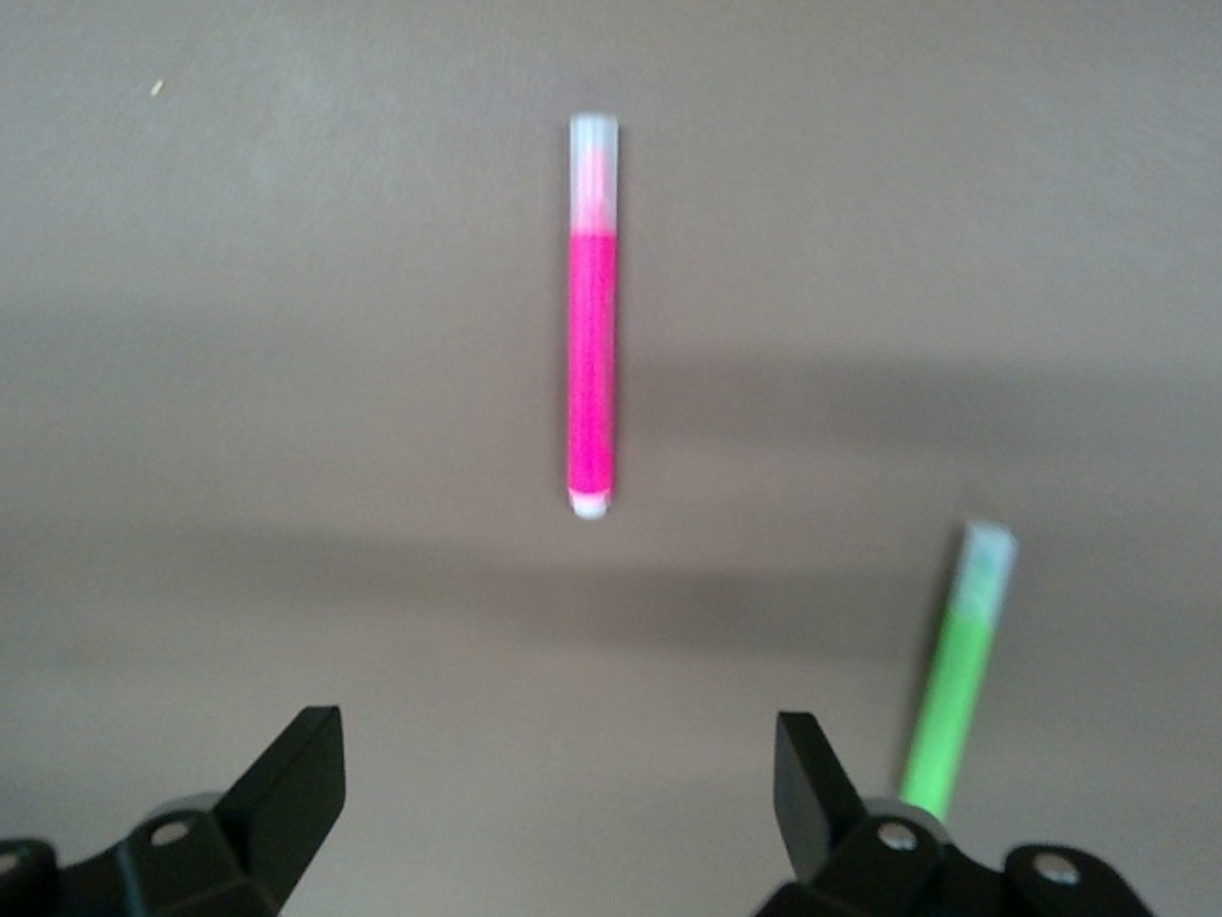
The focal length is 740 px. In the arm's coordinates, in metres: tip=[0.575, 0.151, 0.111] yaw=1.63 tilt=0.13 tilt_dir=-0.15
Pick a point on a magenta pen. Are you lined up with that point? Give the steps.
Magenta pen: at (594, 316)
Spot straight below the gripper: (593, 539)
Offset right in the image ≈ 0.002 m
Offset up in the image ≈ 0.084 m
Image right, in the arm's axes = (cos(yaw), sin(yaw)) = (cos(1.63), sin(1.63)) = (-0.059, 0.998)
Image up, in the arm's axes = (-sin(yaw), cos(yaw)) = (-0.998, -0.059)
Move = offset right × image right + offset up × image up = 0.002 × (-0.059, 0.998) + 0.084 × (-0.998, -0.059) = (-0.084, -0.003) m
Target = tip + move = (0.575, 0.151) + (-0.084, -0.003) = (0.491, 0.148) m
Length of the move = √((-0.084)² + (-0.003)²) = 0.084 m
Lined up (within 0.02 m)? 0.084 ≥ 0.02, so no
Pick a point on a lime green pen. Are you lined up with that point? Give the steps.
Lime green pen: at (959, 673)
Spot straight below the gripper: (593, 539)
Offset right in the image ≈ 0.143 m
Offset up in the image ≈ -0.055 m
Image right, in the arm's axes = (cos(yaw), sin(yaw)) = (cos(1.63), sin(1.63)) = (-0.059, 0.998)
Image up, in the arm's axes = (-sin(yaw), cos(yaw)) = (-0.998, -0.059)
Move = offset right × image right + offset up × image up = 0.143 × (-0.059, 0.998) + (-0.055) × (-0.998, -0.059) = (0.046, 0.146) m
Target = tip + move = (0.575, 0.151) + (0.046, 0.146) = (0.621, 0.297) m
Length of the move = √(0.046² + 0.146²) = 0.153 m
Lined up (within 0.02 m)? 0.153 ≥ 0.02, so no
